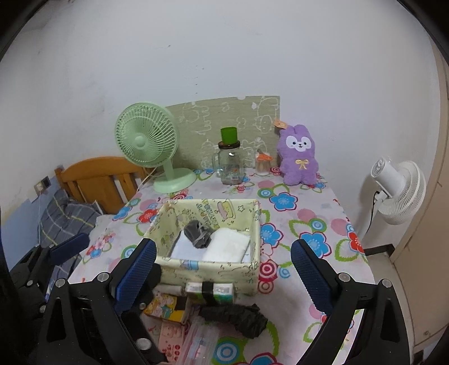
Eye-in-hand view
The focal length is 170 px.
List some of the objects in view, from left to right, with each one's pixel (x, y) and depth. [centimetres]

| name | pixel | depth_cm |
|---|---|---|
| green electric fan | [147, 134] | 43.8 |
| white folded cloth | [227, 244] | 31.3 |
| glass jar | [231, 170] | 55.4 |
| cream fabric storage box | [242, 214] | 34.9 |
| black plastic bag | [249, 321] | 19.7 |
| purple plush toy | [295, 147] | 52.4 |

